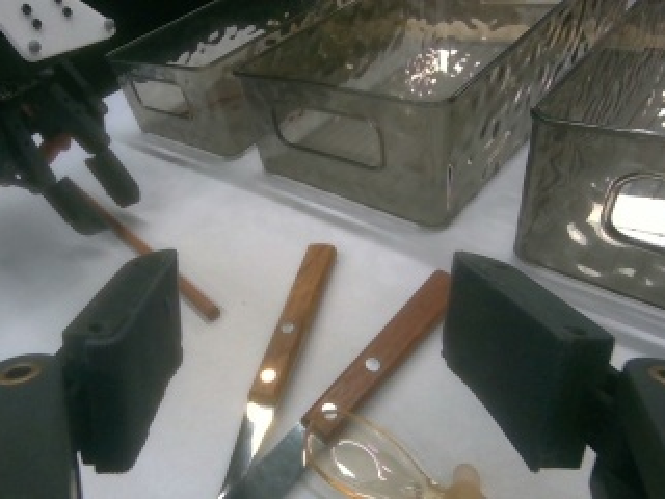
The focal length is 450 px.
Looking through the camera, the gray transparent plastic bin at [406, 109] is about 212 mm away.
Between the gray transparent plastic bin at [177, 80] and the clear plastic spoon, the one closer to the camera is the clear plastic spoon.
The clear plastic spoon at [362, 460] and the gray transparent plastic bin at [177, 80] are 294 mm apart.
